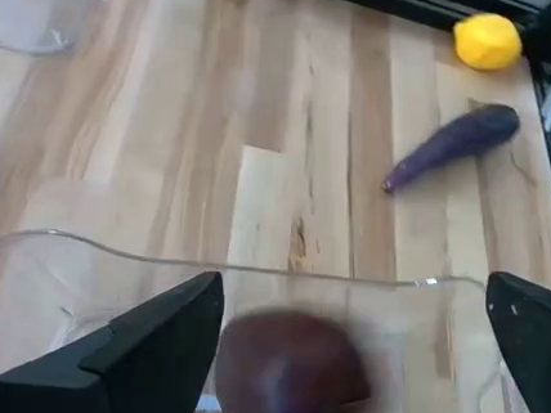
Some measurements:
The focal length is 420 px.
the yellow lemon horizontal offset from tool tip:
6.3 in right.
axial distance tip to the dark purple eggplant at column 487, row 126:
11.6 in.
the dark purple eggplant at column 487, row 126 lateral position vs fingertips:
5.6 in right.
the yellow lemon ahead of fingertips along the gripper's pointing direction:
14.8 in.
